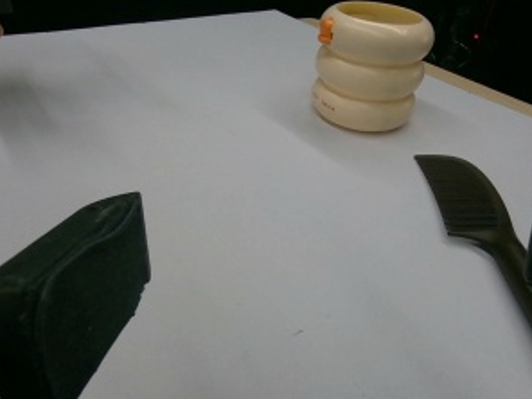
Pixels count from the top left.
What is the depth value of the cup @ (376, 36)? Answer in inches. Tell me briefly. -> It's roughly 12.3in from the lens.
Quick check: width of the cup @ (376, 36)? Answer in inches. Tell me briefly. -> Approximately 3.7in.
